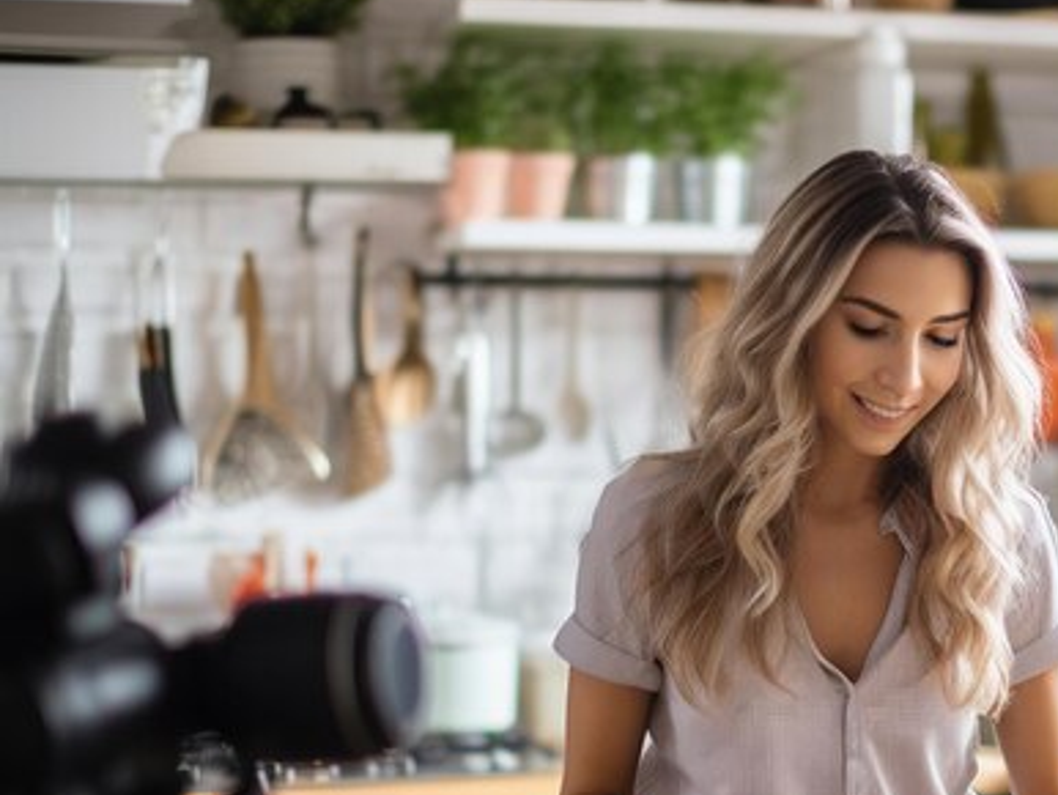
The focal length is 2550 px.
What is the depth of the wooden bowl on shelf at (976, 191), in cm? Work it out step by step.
Edge pixels: (950, 165), (997, 225)
Real size ≈ 13.7 cm
Apparent size = √((997 - 950)² + (225 - 165)²) = 76 px
Depth = focal length · real size / apparent size = 2550 · 13.7 / 76 = 459.7 cm
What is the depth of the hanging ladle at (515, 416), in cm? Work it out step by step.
Edge pixels: (520, 292), (504, 459)
Real size ≈ 29.5 cm
Apparent size = √((520 - 504)² + (459 - 292)²) = 168 px
Depth = focal length · real size / apparent size = 2550 · 29.5 / 168 = 447.8 cm
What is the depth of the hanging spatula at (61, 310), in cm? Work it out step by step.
Edge pixels: (66, 190), (48, 418)
Real size ≈ 37.3 cm
Apparent size = √((66 - 48)² + (418 - 190)²) = 229 px
Depth = focal length · real size / apparent size = 2550 · 37.3 / 229 = 415.3 cm
